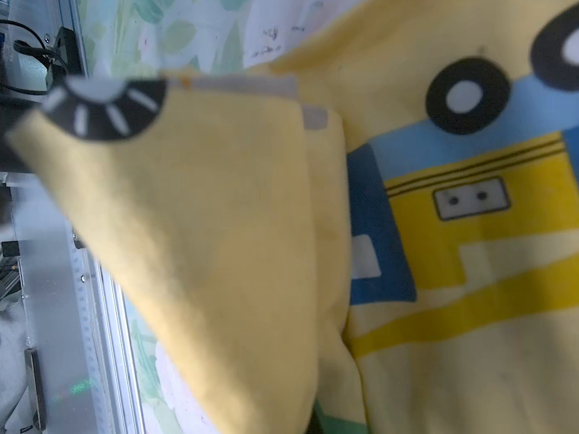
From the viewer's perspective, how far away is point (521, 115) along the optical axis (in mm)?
77

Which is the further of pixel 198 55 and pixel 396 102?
pixel 198 55

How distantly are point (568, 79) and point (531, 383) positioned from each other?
0.244ft

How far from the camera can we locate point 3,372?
2.145ft

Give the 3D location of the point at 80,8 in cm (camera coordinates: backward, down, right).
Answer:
(-25.7, -18.2, -19.6)

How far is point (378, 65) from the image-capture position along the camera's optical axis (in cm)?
9.8

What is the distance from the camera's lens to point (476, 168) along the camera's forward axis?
83 mm

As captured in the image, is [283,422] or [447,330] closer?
[283,422]

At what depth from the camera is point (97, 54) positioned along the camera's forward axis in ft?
0.80

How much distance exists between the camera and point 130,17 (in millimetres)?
202

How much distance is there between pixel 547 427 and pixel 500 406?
0.01 metres

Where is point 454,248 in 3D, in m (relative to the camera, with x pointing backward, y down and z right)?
(-0.087, 0.009, 0.050)

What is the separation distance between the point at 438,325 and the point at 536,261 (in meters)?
0.03

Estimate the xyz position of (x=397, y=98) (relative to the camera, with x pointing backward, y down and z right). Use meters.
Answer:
(-0.094, -0.036, 0.035)

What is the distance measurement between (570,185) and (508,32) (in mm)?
40

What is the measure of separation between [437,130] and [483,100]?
0.01 metres

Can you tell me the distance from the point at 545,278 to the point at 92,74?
336 millimetres

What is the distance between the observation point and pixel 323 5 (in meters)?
0.11

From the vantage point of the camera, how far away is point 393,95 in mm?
95

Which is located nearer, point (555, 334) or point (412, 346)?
point (555, 334)

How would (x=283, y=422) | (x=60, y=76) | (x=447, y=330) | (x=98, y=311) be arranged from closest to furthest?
1. (x=283, y=422)
2. (x=447, y=330)
3. (x=60, y=76)
4. (x=98, y=311)

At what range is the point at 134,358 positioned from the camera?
0.774 ft

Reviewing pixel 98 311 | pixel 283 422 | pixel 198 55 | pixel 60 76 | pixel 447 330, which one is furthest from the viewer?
pixel 98 311
